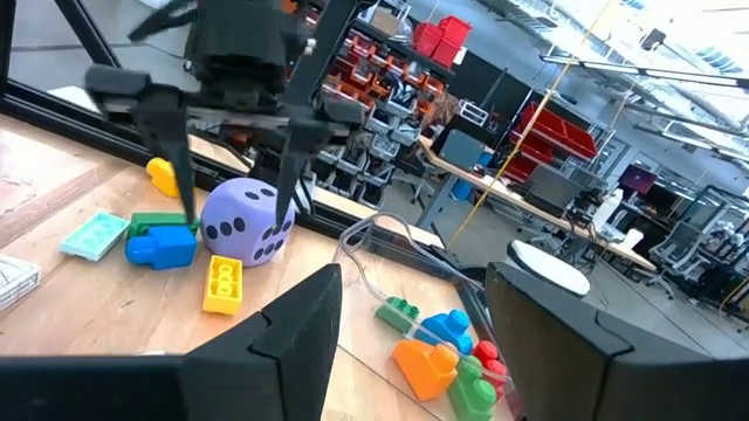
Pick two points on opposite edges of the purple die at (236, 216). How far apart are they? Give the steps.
Physical size ~ 10.4 cm
Endpoints: (205, 203), (288, 238)
Size in pixels = sqrt((288 - 205)**2 + (238 - 203)**2) = 90 px
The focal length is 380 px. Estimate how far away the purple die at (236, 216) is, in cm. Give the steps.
Distance from the camera = focal length * physical size / size in pixels = 380 * 10.4 / 90 = 43.9 cm
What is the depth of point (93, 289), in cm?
32.4
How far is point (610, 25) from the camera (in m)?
4.418
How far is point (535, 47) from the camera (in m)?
4.752
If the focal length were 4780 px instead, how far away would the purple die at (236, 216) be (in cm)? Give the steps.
Distance from the camera = focal length * physical size / size in pixels = 4780 * 10.4 / 90 = 552.4 cm
